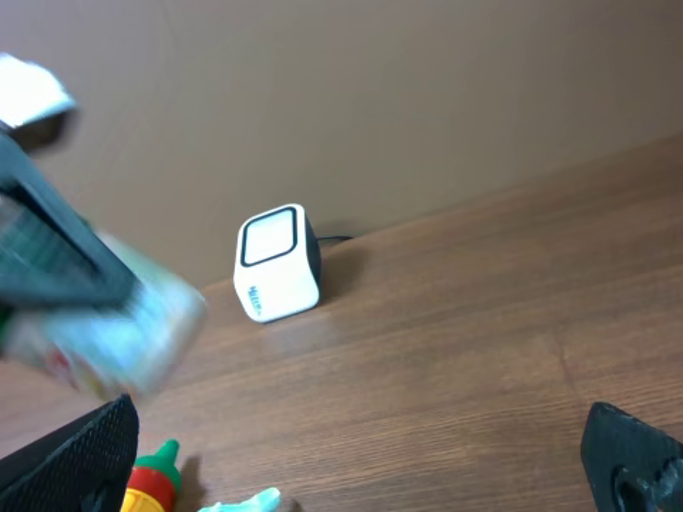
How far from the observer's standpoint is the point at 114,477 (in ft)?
0.29

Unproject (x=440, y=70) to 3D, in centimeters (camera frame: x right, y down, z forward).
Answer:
(11.6, -21.7, 53.3)

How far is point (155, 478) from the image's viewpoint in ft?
1.11

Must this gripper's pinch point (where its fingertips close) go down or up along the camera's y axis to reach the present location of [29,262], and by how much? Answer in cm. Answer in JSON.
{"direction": "up", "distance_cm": 3.2}

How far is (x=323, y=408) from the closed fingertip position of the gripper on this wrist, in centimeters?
29.4

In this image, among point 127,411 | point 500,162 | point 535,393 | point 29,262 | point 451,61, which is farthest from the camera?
point 500,162

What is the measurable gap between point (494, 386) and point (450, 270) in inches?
6.72

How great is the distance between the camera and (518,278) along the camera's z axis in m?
0.42

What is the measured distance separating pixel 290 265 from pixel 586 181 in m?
0.36

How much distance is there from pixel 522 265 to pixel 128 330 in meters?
0.36

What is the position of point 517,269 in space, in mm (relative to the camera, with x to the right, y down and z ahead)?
(168, 13, 433)

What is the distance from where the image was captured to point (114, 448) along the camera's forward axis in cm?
8.9

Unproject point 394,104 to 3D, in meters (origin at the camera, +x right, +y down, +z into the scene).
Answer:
(0.065, -0.184, 0.556)

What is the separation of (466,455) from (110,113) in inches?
22.36

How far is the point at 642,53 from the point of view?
0.51 metres

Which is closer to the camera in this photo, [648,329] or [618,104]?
[648,329]

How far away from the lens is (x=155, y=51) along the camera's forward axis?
0.55 m

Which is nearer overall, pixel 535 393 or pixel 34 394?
pixel 535 393

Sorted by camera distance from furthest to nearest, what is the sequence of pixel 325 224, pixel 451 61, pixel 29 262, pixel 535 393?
1. pixel 325 224
2. pixel 451 61
3. pixel 535 393
4. pixel 29 262

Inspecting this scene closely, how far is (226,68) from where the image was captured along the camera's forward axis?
553 millimetres

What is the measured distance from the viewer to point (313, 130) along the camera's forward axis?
57.9 cm

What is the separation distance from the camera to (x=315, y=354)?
44.4 cm

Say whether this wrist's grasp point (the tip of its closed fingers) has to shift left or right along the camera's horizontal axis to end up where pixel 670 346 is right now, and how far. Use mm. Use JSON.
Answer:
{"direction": "right", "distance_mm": 214}

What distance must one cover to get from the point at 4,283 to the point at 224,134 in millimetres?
463

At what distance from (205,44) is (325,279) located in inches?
12.19

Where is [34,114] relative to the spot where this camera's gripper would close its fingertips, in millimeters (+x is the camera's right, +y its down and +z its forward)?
(-145, -100, 122)
